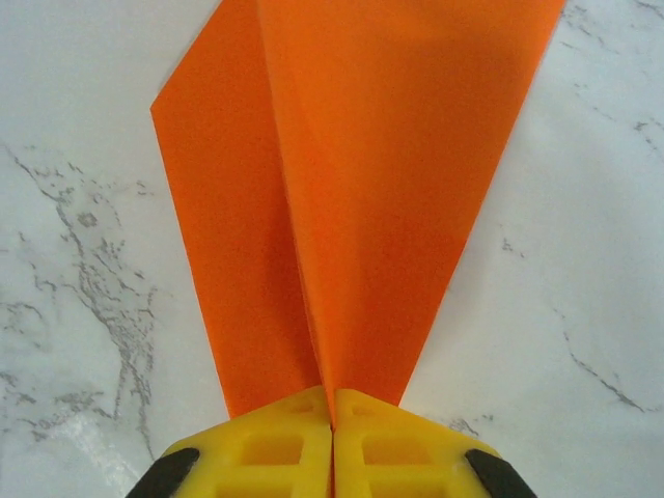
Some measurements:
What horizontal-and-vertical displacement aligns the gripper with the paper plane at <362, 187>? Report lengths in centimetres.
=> 0.7 to the right, 4.2 up
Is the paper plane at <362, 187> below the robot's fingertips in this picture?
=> no
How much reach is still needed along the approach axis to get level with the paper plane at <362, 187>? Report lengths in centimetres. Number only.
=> 3.5
